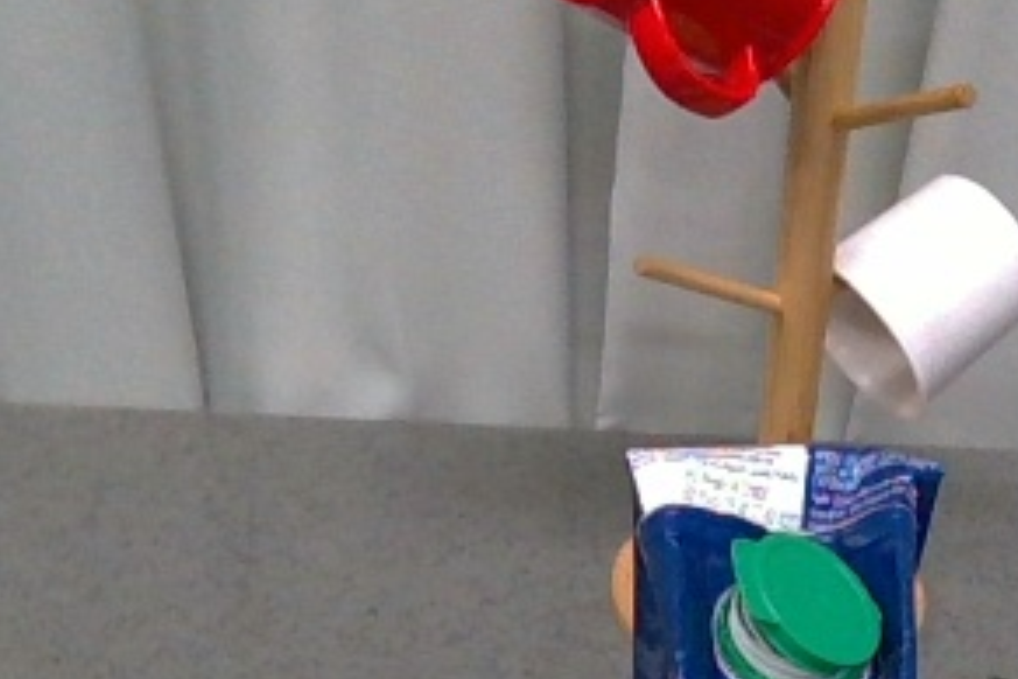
If the two vertical halves of the frame changed places, would the wooden mug tree at column 823, row 82 be found to the left of the centre line?
Answer:
yes
With y growing downward, would a filter keeping objects whose y is smaller than the y of the cup at column 939, row 274 keep the wooden mug tree at column 823, row 82?
Answer:
yes
